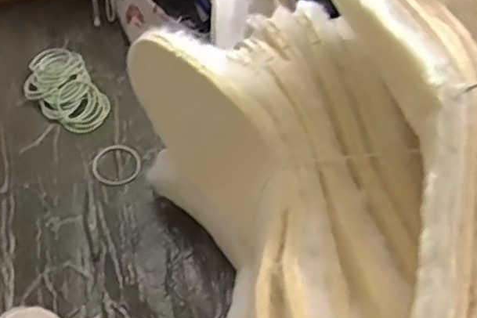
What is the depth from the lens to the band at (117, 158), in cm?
55.6
